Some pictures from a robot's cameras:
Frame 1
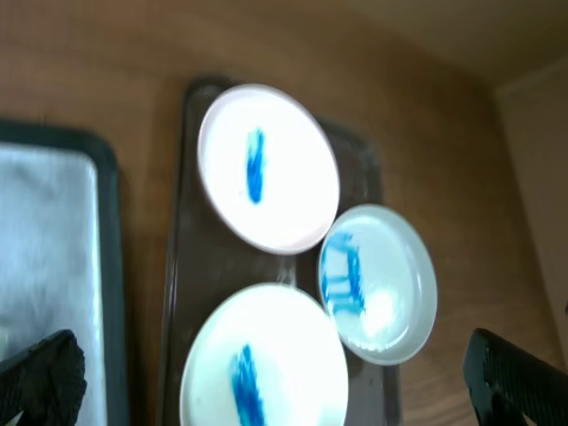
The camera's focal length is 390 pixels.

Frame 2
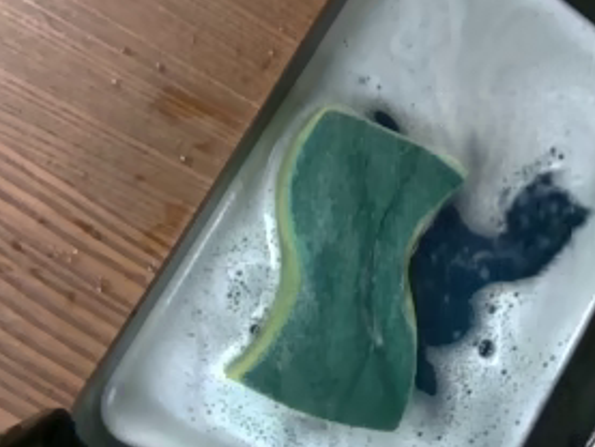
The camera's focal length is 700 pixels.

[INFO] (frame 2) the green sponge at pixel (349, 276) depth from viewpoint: 27 cm
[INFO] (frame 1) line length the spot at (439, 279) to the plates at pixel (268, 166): 34 cm
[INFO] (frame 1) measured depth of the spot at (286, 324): 39 cm
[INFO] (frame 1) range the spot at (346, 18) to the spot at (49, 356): 65 cm
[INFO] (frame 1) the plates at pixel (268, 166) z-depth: 43 cm
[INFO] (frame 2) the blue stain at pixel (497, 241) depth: 31 cm
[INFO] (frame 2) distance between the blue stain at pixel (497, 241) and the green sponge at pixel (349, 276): 8 cm
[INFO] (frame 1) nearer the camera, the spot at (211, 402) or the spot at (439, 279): the spot at (211, 402)
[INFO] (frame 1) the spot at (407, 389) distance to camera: 48 cm
